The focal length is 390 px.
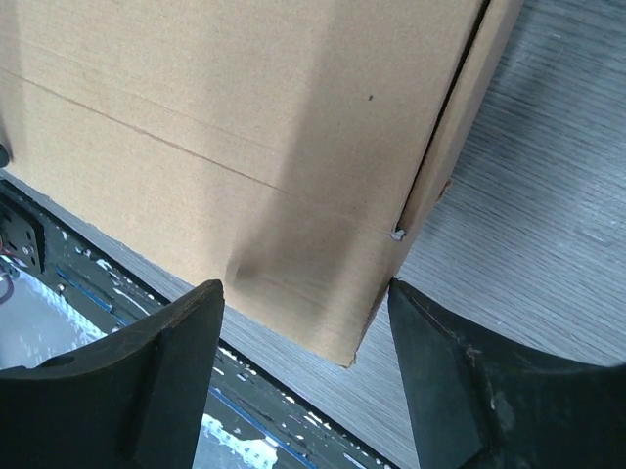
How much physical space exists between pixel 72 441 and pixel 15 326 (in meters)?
0.631

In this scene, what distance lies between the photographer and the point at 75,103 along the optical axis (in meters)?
0.166

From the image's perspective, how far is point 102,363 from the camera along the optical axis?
0.233 feet

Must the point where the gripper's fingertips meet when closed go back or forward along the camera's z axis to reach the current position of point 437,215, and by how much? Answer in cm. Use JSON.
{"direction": "forward", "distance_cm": 3.1}

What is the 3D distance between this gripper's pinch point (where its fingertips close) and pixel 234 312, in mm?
154

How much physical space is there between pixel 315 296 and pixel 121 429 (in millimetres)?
82

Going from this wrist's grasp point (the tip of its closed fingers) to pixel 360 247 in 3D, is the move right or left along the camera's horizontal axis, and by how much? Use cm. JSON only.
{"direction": "right", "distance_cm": 2.0}

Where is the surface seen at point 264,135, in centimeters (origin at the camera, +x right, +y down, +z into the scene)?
(-1.5, -3.6, 13.1)

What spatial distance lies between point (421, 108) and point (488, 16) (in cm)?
2.6

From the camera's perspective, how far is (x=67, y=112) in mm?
171

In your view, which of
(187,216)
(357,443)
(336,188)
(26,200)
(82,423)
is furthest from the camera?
(26,200)

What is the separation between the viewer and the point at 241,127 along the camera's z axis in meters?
0.134

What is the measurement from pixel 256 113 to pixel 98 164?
8.9 centimetres

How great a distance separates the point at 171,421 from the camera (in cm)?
9.5

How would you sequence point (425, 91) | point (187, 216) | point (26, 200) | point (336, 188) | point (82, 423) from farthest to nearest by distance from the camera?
point (26, 200)
point (187, 216)
point (336, 188)
point (425, 91)
point (82, 423)

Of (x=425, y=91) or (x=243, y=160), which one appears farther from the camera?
(x=243, y=160)

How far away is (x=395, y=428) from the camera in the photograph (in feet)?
0.842

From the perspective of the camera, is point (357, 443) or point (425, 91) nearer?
point (425, 91)

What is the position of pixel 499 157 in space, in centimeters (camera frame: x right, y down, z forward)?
(7.9, -3.4, 15.7)

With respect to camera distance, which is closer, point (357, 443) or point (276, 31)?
point (276, 31)

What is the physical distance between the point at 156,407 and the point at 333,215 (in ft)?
0.252

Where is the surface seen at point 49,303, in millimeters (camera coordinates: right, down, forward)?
(-303, 76, 446)

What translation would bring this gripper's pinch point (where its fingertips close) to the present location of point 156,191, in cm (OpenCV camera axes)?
(-6.1, -3.8, 1.2)

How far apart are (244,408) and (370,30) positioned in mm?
321

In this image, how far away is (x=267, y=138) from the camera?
132 millimetres

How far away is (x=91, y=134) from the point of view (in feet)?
0.551

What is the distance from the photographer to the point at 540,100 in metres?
0.143
